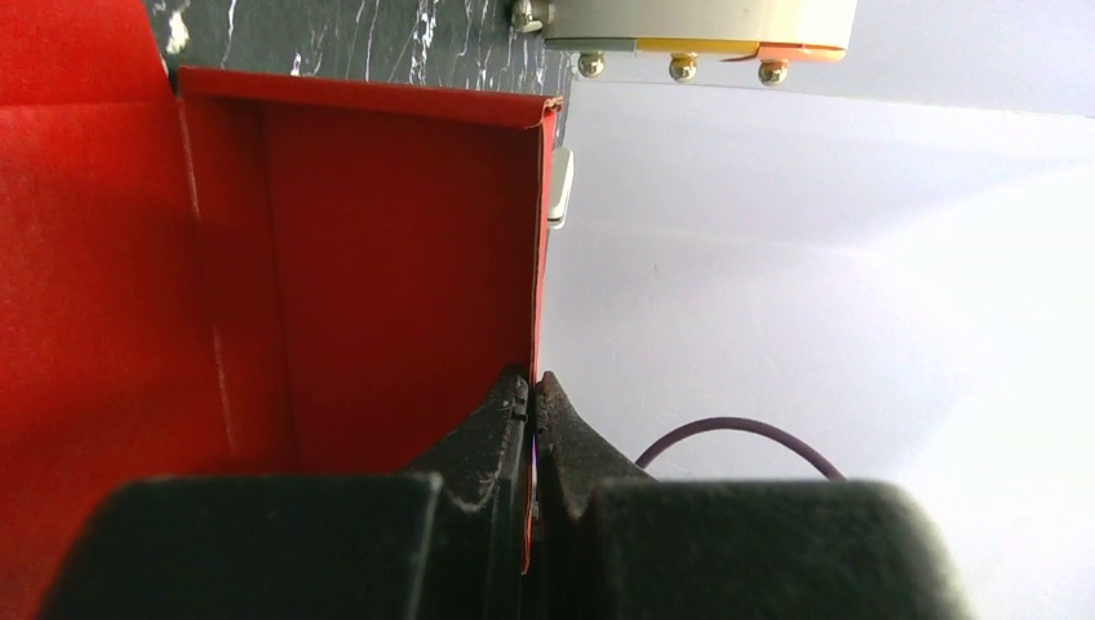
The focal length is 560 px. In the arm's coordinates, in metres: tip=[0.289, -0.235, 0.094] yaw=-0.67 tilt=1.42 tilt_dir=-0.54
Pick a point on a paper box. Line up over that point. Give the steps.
Paper box: at (375, 258)
Where the gripper would land: (444, 371)
Offset right in the image ≈ 0.016 m, after correcting for the viewing angle (in raw pixels, the point is left of the landing spot)
Offset up in the image ≈ 0.024 m
Image right, in the arm's axes = (cos(yaw), sin(yaw)) = (cos(-0.67), sin(-0.67)) = (0.784, -0.621)
Image up, in the arm's axes = (-sin(yaw), cos(yaw)) = (0.621, 0.784)
Move = offset right × image right + offset up × image up = 0.016 × (0.784, -0.621) + 0.024 × (0.621, 0.784) = (0.027, 0.009) m
Target = tip + move = (0.289, -0.235) + (0.027, 0.009) = (0.316, -0.226) m
Length of the move = √(0.027² + 0.009²) = 0.028 m
Already lined up (within 0.02 m)? 0.028 ≥ 0.02, so no
